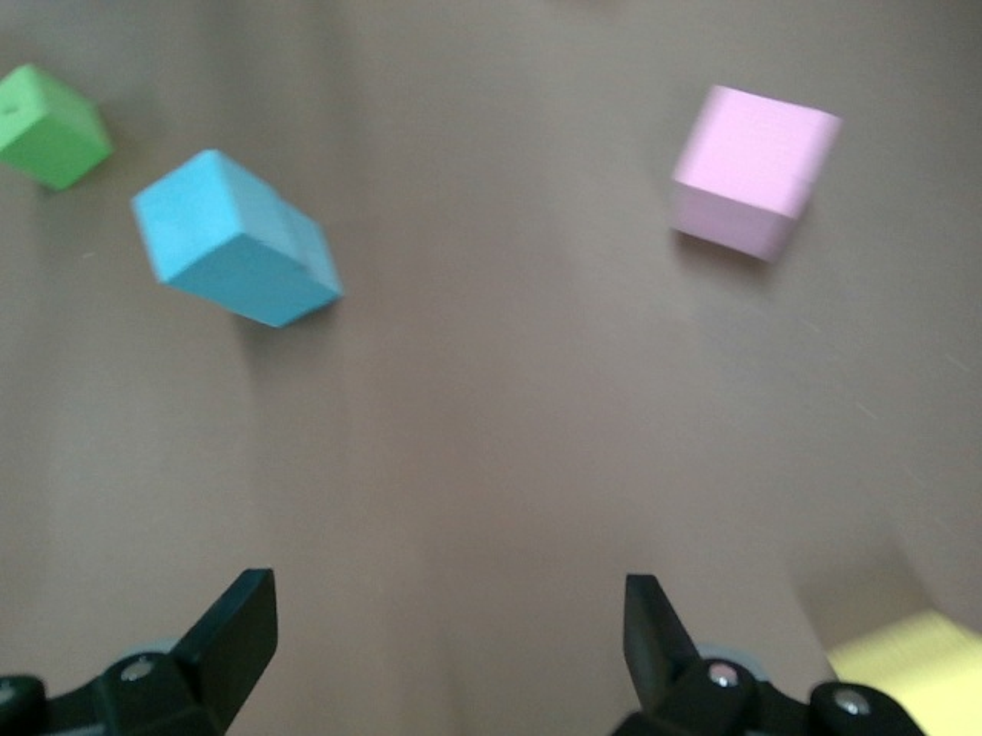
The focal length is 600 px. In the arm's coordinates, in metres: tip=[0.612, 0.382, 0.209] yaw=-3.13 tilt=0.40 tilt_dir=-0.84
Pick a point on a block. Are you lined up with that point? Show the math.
Block: at (223, 238)
Where the gripper would land: (567, 525)
Gap right in the image: about -0.172 m
Gap up in the image: about 0.166 m
Image right, in the arm's axes = (cos(yaw), sin(yaw)) = (cos(-3.13), sin(-3.13)) = (-1.000, -0.012)
Image up, in the arm's axes = (-sin(yaw), cos(yaw)) = (0.012, -1.000)
Move = gap right * image right + gap up * image up = -0.172 * (-1.000, -0.012) + 0.166 * (0.012, -1.000) = (0.174, -0.164) m
Target = tip + move = (0.612, 0.382) + (0.174, -0.164) = (0.786, 0.218) m
Length of the move = sqrt(0.174^2 + (-0.164)^2) = 0.239 m
Lined up (within 0.02 m)? 0.239 >= 0.02, so no
